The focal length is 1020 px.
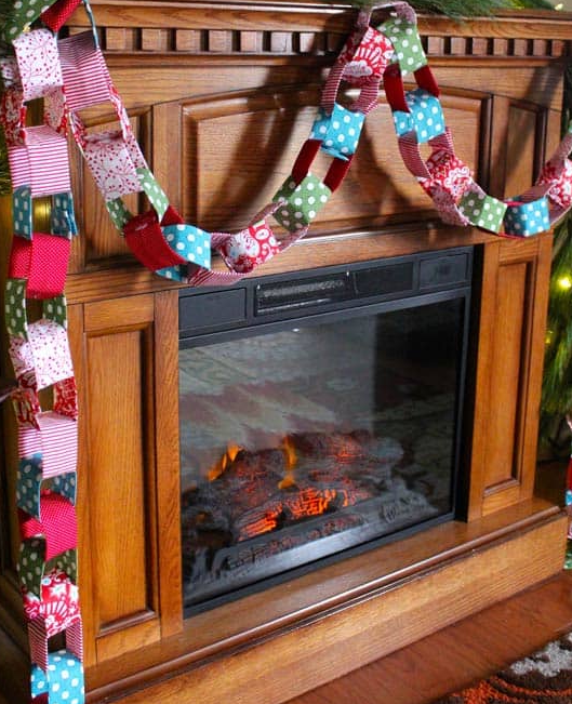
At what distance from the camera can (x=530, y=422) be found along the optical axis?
241 centimetres

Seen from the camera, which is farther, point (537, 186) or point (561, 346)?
point (561, 346)

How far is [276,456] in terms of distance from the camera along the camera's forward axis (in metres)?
2.09

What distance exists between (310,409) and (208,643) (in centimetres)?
52

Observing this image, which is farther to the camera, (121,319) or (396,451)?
(396,451)

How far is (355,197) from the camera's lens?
1.94 meters

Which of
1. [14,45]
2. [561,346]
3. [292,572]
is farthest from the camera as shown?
[561,346]

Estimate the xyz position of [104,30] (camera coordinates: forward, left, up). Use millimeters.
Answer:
(1505, 266, 470)

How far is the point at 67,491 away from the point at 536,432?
1.29 m

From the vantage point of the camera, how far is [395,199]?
2005 mm

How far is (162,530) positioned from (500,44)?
3.74 feet

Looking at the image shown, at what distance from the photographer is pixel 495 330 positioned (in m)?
2.28

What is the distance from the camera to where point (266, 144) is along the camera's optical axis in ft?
5.85

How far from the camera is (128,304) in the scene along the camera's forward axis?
1678 mm

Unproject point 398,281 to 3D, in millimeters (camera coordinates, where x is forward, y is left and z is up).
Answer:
(2064, -226, 142)

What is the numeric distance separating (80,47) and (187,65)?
23cm

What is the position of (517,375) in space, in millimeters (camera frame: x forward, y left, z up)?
(2361, -534, -55)

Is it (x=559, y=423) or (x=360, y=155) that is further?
(x=559, y=423)

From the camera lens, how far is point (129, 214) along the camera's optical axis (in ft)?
5.11

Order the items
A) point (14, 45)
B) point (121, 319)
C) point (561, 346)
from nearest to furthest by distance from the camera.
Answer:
point (14, 45), point (121, 319), point (561, 346)

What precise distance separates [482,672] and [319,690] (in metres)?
0.34

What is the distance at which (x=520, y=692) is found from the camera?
201 cm

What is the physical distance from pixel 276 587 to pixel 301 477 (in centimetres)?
24
